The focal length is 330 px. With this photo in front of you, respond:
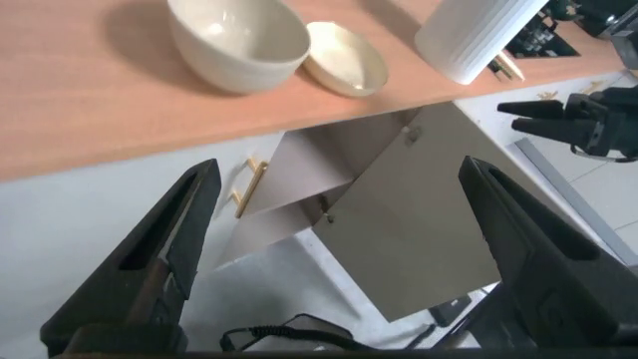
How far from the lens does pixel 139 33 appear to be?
12.98 inches

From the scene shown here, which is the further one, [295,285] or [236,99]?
[295,285]

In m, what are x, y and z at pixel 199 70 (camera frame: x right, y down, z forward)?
(-0.114, -0.110, 0.316)

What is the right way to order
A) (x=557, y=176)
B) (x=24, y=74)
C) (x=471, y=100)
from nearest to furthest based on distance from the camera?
(x=24, y=74)
(x=471, y=100)
(x=557, y=176)

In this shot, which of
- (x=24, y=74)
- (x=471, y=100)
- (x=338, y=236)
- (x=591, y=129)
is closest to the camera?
(x=24, y=74)

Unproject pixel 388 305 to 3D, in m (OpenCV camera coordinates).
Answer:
(0.218, 0.374, 1.006)

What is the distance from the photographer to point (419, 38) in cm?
67.2

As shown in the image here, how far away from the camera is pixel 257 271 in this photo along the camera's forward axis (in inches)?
41.14

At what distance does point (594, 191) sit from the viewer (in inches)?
89.57

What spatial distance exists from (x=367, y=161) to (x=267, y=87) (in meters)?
0.568

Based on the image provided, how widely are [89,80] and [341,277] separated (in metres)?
1.057

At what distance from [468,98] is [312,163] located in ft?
1.290

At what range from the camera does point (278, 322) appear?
3.328 ft

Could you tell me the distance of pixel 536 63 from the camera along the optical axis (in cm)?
99.5

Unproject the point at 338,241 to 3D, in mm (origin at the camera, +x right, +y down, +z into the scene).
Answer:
(67, 187, 1060)

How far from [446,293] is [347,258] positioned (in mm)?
323

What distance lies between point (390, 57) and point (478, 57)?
161mm

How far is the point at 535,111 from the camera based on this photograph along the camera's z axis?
1.424ft

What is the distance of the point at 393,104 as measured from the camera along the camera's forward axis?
1.572 feet

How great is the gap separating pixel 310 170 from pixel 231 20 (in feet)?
1.583

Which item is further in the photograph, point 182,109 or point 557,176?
point 557,176

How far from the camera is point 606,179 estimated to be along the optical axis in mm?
2214

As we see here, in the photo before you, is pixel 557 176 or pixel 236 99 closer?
pixel 236 99
